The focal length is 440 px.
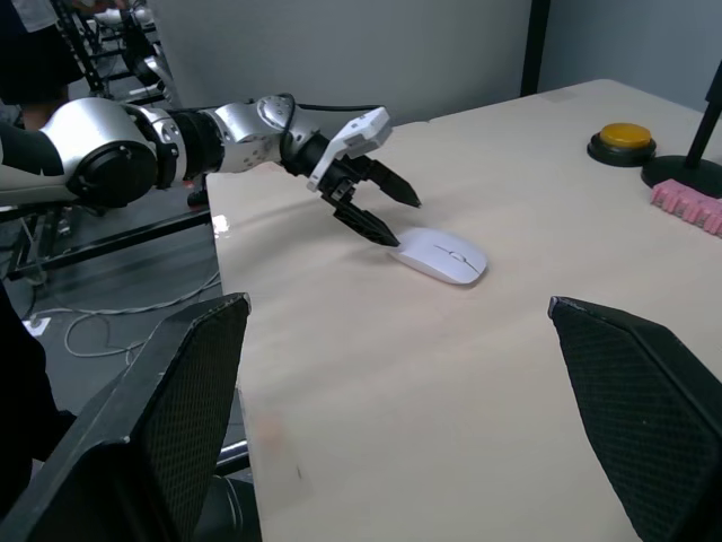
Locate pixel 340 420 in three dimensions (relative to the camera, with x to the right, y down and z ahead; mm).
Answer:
(-15, 110, 328)

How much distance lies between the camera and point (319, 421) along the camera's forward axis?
0.328m

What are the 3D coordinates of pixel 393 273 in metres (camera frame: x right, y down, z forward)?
(0.033, 0.002, 0.454)

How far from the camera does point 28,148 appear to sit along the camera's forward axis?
0.985 ft

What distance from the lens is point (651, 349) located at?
70mm

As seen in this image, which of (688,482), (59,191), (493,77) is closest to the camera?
(688,482)

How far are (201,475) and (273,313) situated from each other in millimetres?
355

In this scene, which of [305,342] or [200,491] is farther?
[305,342]

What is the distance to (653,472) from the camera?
0.068m

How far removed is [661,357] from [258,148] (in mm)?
426

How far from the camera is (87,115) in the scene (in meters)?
0.326

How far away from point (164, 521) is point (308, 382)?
30.0cm

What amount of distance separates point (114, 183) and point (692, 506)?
0.366 metres

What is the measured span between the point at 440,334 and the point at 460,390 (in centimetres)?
5.9

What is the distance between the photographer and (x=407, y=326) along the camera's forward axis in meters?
0.395

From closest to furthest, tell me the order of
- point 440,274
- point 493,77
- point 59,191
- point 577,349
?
point 577,349
point 59,191
point 440,274
point 493,77

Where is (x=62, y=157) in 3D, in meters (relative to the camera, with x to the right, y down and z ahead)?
(-0.215, -0.082, 0.315)

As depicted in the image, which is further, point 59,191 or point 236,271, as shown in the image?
point 236,271

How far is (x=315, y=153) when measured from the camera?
452 mm

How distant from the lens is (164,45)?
0.624 metres

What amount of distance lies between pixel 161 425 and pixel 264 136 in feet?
1.352

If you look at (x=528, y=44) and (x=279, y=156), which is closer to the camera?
(x=279, y=156)

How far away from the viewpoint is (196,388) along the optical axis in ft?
0.238
